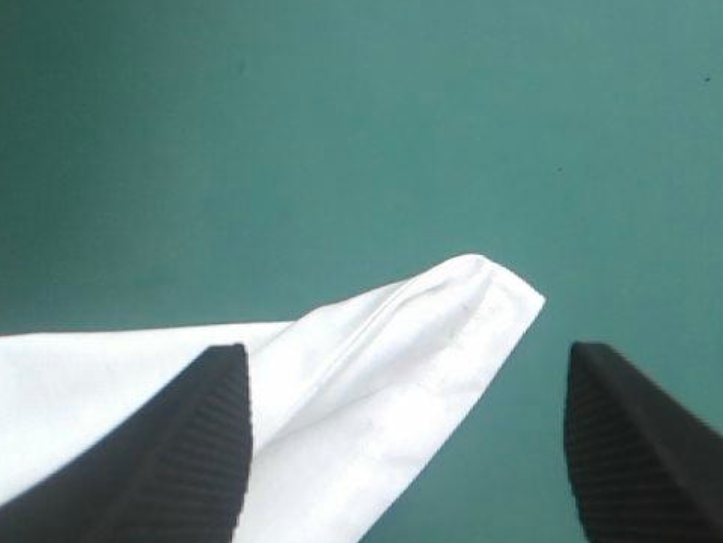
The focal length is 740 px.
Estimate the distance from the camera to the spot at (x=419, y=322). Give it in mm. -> about 296 mm
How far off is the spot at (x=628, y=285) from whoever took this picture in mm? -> about 325 mm
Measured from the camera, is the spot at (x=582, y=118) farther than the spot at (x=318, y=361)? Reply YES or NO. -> YES
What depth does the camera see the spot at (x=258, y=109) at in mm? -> about 326 mm
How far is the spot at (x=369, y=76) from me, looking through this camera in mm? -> about 336 mm
